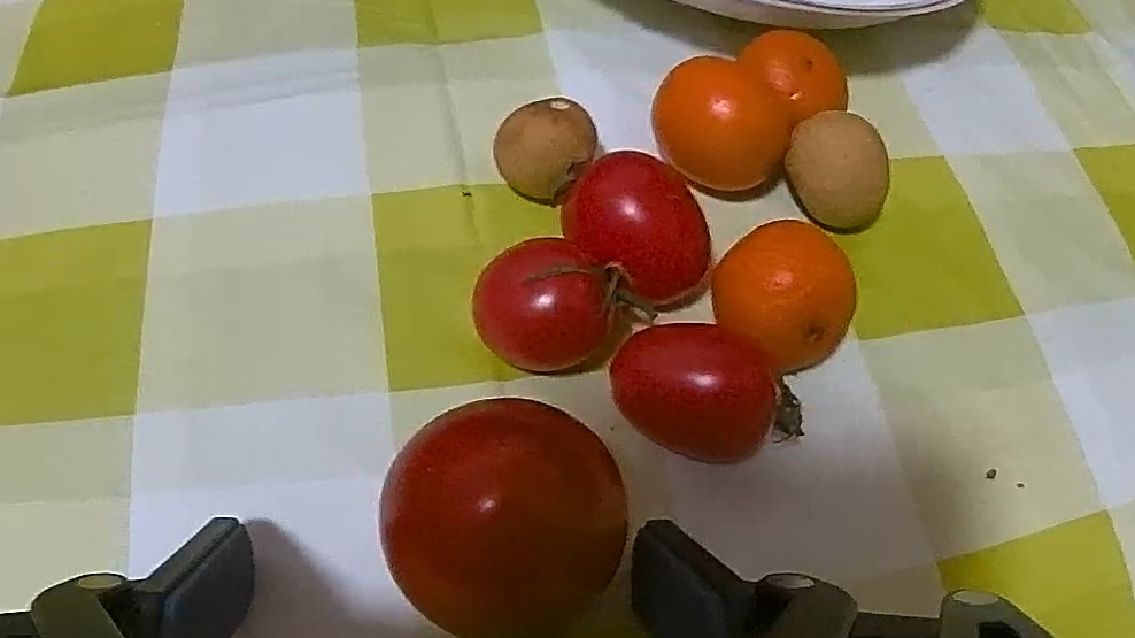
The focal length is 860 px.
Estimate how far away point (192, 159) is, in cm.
21.6
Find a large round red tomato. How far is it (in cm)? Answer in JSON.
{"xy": [502, 508], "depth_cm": 12.8}
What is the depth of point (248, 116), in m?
0.223
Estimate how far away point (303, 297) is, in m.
0.193
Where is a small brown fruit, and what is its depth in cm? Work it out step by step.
Location: (547, 145)
Endpoints: (510, 185), (577, 104)
Size in pixels = sqrt((577 - 510)**2 + (185 - 104)**2) = 105 px
True size ~ 2.5 cm
Depth = focal length * true size / size in pixels = 860 * 2.5 / 105 = 20.5 cm
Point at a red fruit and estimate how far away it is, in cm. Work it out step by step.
Location: (630, 212)
Endpoints: (579, 177), (708, 271)
Size in pixels = sqrt((708 - 579)**2 + (271 - 177)**2) = 160 px
True size ~ 3.4 cm
Depth = focal length * true size / size in pixels = 860 * 3.4 / 160 = 18.3 cm
